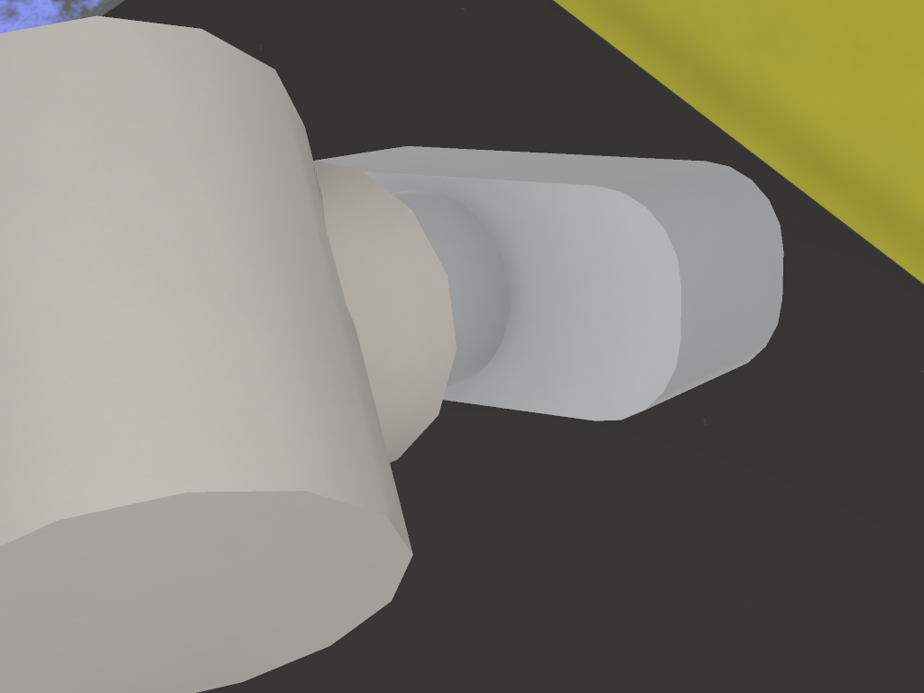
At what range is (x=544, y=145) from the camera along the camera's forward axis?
3.556 ft

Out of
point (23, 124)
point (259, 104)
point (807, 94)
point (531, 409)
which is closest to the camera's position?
point (23, 124)

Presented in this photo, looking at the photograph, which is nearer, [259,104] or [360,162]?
[259,104]

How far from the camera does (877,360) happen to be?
101.4 cm

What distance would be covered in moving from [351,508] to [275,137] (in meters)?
0.087

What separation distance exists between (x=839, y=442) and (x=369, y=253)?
640 millimetres

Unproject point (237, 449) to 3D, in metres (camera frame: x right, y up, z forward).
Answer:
(-0.040, -0.018, 0.318)

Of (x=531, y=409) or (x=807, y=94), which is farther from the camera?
(x=807, y=94)

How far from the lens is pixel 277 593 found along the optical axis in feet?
1.168

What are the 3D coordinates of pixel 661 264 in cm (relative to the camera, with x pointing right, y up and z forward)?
(4.8, 2.0, 43.4)

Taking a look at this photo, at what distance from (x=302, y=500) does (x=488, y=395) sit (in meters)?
0.150

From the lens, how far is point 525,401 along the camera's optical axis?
1.515 feet

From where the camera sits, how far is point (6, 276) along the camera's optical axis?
0.331 m

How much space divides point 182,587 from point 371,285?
0.082m

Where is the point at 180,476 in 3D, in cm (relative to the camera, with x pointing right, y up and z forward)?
(-4.9, -2.2, 31.0)

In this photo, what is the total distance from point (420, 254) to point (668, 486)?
0.586m

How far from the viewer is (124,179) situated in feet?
1.118

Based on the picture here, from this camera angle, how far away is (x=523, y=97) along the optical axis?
1102mm

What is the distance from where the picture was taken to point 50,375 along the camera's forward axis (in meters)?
0.320

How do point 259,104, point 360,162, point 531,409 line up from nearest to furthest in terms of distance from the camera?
point 259,104 < point 531,409 < point 360,162

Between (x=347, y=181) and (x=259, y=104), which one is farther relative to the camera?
(x=347, y=181)

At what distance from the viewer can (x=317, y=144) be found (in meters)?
1.081

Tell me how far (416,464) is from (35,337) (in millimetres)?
658
